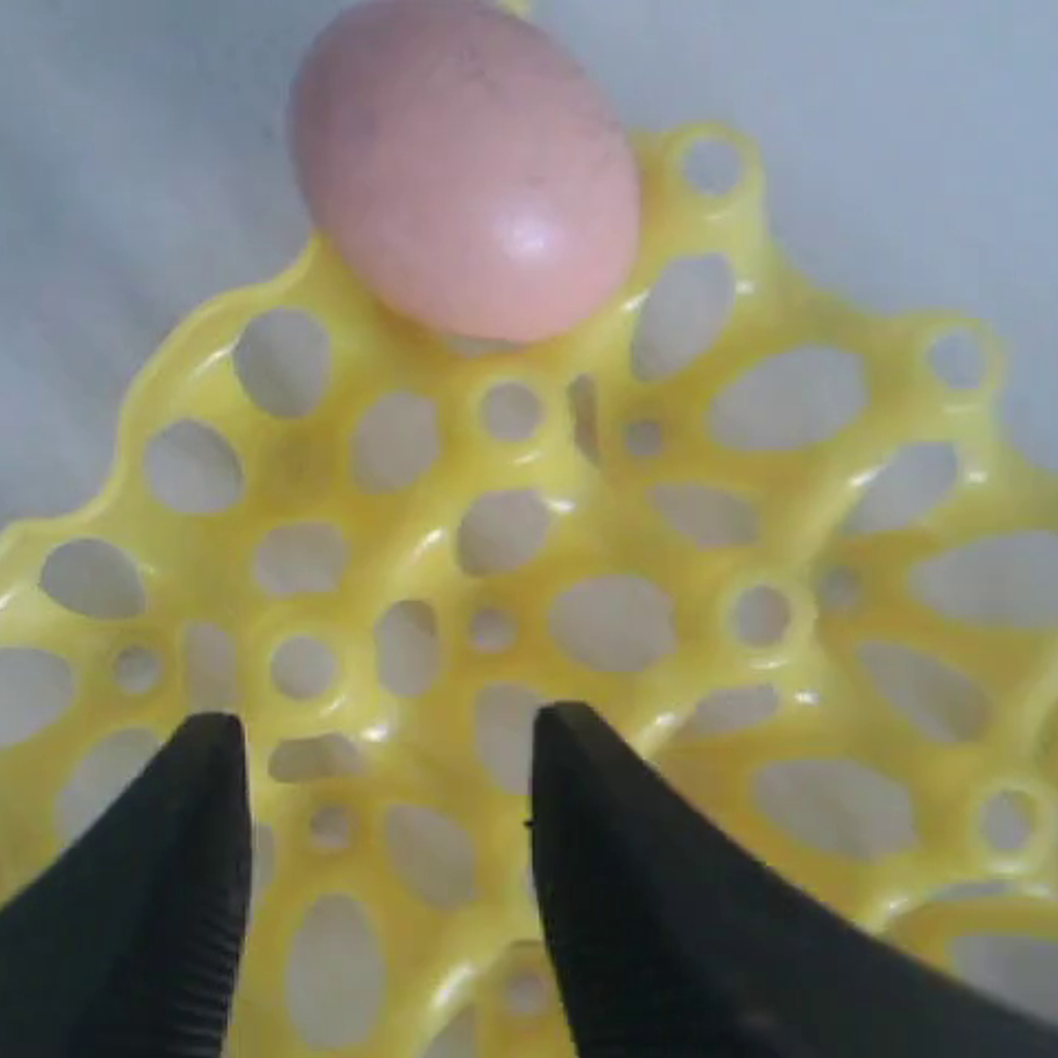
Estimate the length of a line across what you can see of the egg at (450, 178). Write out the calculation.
Actual span ≈ 4.7 cm
Edges: (357, 272), (571, 58)
Apparent span = √((571 - 357)² + (272 - 58)²) = 303 px
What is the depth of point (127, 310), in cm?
21.6
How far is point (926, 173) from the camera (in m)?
0.22
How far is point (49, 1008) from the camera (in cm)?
6.6
